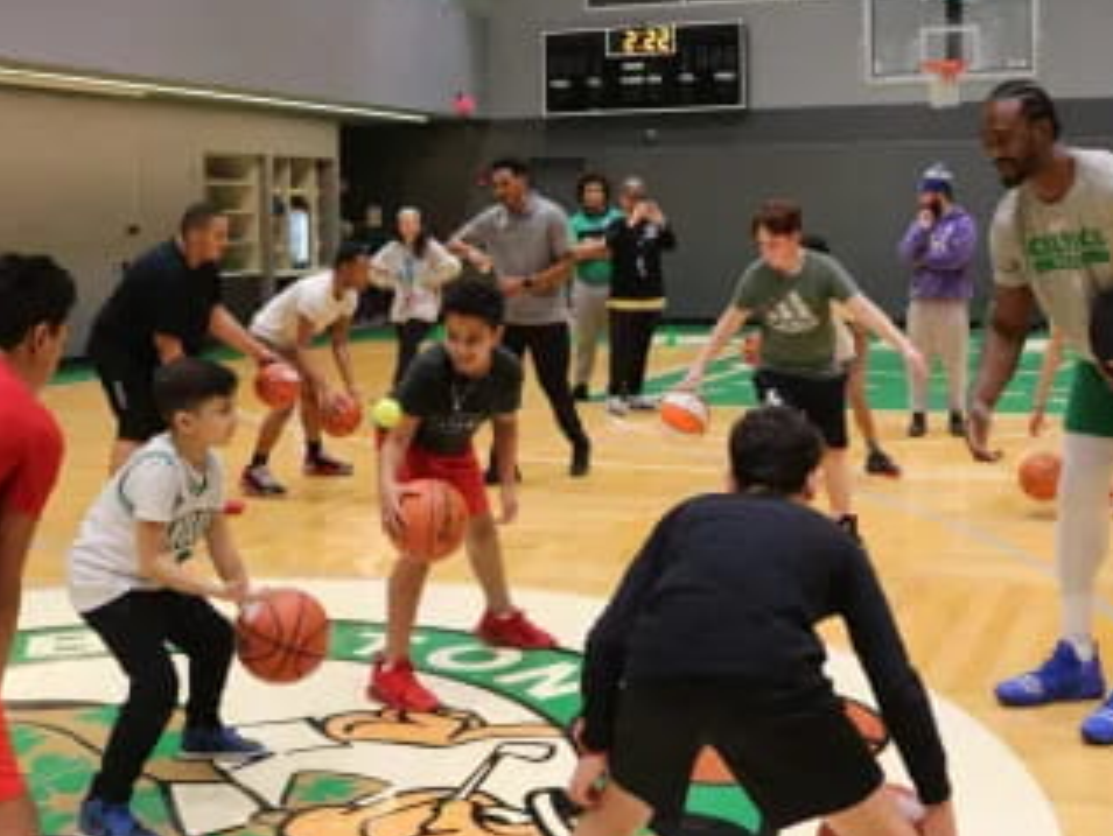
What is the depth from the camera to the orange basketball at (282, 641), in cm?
484.4
